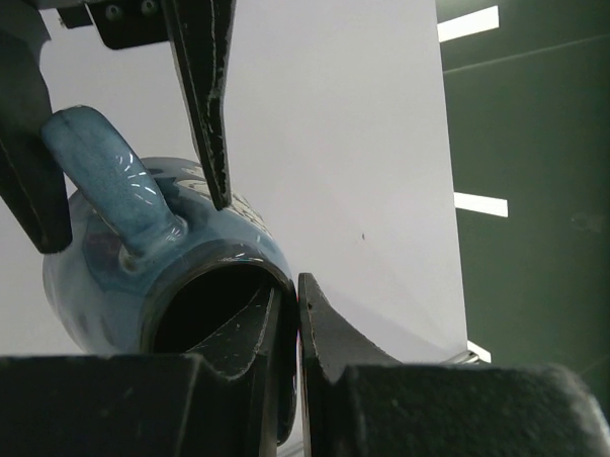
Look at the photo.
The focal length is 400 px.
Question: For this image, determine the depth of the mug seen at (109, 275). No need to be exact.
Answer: 12 cm.

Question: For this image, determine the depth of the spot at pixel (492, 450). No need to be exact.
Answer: 3 cm.

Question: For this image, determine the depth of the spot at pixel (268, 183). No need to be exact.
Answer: 63 cm.

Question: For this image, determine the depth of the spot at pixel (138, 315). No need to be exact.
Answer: 12 cm.

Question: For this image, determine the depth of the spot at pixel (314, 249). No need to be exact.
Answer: 69 cm.

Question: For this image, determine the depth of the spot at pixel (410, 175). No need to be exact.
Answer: 73 cm.

